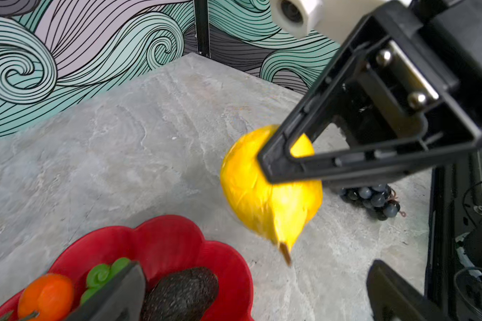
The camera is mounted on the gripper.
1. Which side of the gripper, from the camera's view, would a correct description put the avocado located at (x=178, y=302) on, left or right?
left
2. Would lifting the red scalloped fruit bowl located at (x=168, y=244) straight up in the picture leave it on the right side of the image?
no
